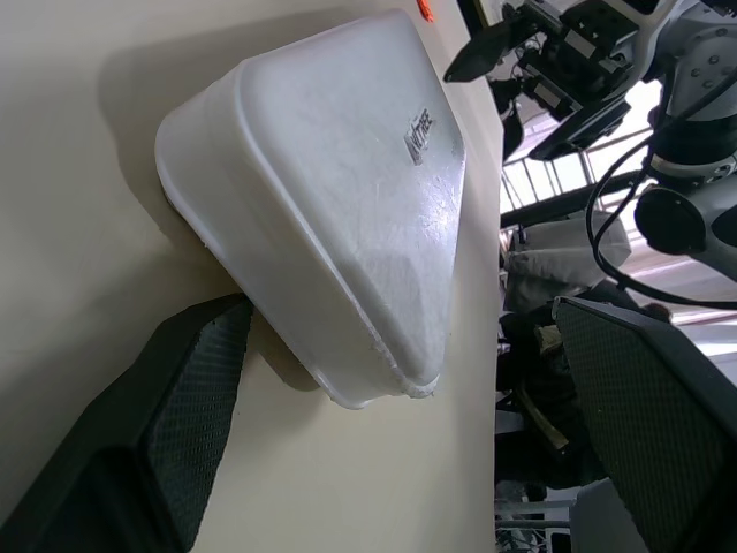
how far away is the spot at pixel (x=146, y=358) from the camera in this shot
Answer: 2.6 inches
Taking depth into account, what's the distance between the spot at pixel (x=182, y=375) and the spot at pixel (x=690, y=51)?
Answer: 13.9 inches
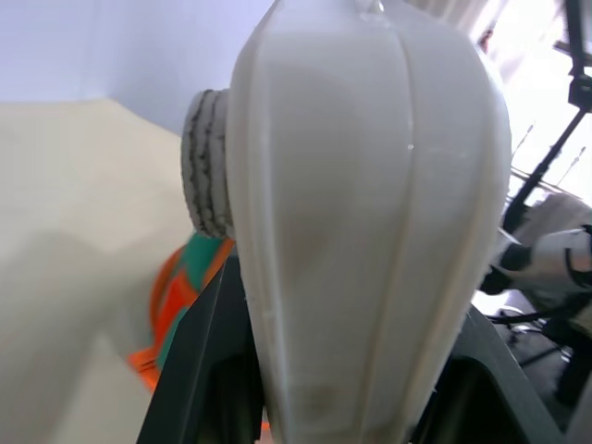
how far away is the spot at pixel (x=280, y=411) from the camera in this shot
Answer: 2.4 inches
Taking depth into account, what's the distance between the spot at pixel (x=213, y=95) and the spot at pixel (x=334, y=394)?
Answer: 2.2 inches
